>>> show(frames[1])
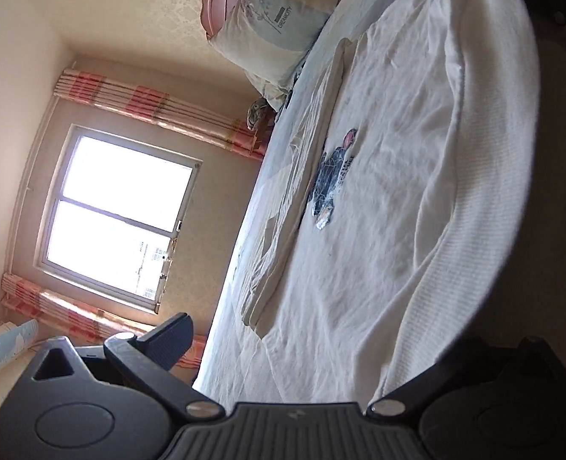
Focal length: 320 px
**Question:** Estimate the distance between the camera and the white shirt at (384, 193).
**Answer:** 0.19 m.

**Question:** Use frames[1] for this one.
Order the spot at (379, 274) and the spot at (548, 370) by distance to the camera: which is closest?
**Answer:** The spot at (548, 370).

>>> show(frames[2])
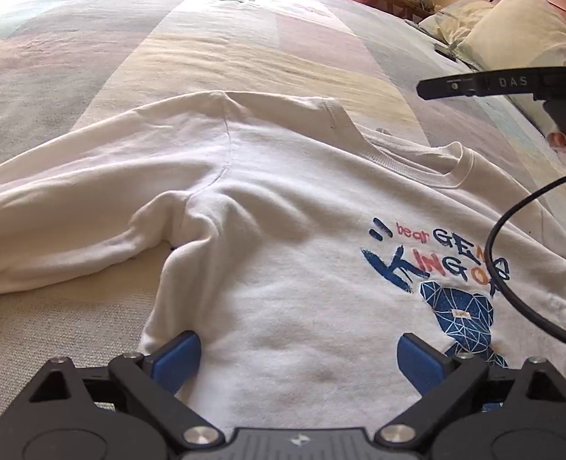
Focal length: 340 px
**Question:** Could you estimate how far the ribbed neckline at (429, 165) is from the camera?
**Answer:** 0.32 m.

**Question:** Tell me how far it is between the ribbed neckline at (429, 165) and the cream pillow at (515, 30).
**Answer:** 0.83 m.

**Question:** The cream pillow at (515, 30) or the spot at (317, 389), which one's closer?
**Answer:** The spot at (317, 389).

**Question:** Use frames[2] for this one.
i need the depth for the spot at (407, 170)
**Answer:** 0.29 m.

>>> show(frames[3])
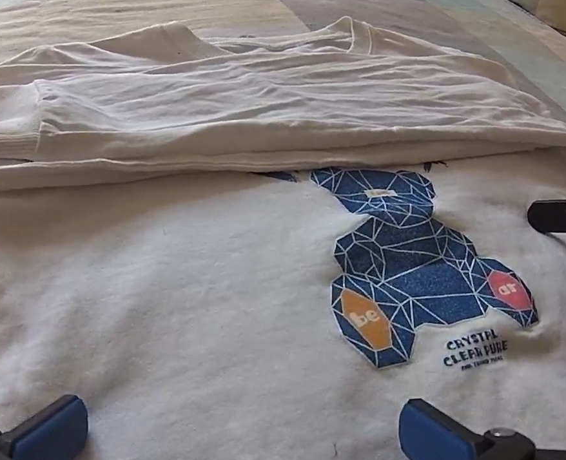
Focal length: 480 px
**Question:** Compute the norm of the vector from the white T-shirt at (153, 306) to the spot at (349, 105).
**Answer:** 0.18 m.

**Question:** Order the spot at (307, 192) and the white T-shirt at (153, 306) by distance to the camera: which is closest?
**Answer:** The white T-shirt at (153, 306).

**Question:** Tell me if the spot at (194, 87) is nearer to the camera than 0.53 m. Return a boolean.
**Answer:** True

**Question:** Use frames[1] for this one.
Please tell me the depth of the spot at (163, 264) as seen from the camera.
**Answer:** 2.63 m.

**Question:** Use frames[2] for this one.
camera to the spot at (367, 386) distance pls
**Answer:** 0.15 m.

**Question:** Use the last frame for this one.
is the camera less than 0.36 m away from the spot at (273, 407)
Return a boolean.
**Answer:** True

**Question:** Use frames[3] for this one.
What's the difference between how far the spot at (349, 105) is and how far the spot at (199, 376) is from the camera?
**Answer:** 0.14 m.

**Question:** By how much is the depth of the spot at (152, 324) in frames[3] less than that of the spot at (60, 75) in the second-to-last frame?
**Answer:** 0.09 m.

